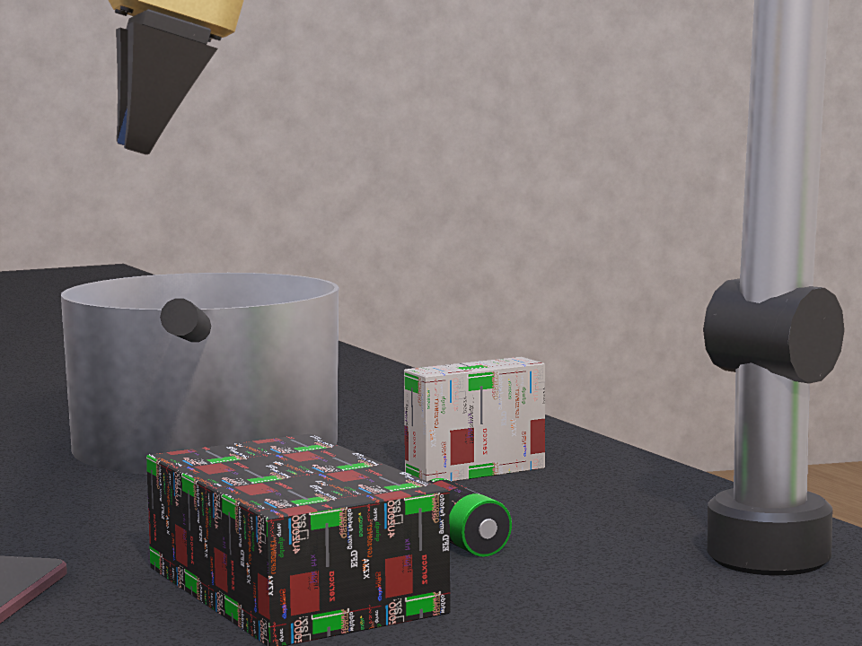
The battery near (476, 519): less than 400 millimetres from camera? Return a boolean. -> false
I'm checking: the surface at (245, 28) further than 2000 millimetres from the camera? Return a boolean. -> true
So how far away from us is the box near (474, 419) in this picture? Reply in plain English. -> Around 1173 millimetres.
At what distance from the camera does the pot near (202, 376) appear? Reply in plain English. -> It's 1183 millimetres away.
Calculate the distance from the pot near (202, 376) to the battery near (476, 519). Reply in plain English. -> ~274 millimetres
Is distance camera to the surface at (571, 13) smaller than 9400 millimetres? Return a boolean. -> true
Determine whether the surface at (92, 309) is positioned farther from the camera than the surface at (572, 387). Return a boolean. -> false
